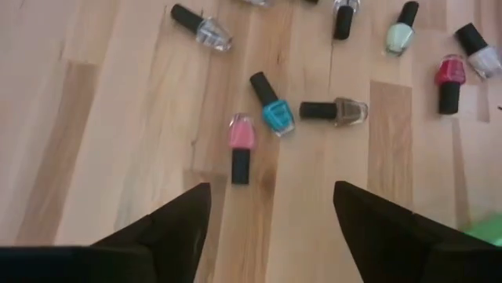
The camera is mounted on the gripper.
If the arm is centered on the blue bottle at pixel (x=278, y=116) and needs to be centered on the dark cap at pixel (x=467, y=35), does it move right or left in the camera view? right
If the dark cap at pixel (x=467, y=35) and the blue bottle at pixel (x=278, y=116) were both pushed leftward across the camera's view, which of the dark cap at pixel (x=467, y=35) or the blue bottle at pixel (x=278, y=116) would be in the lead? the blue bottle
